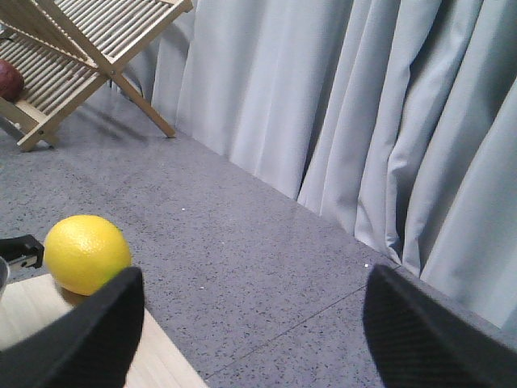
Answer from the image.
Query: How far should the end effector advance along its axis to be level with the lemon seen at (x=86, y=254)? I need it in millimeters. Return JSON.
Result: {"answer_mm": 190}
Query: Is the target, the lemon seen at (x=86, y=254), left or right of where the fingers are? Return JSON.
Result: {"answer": "left"}
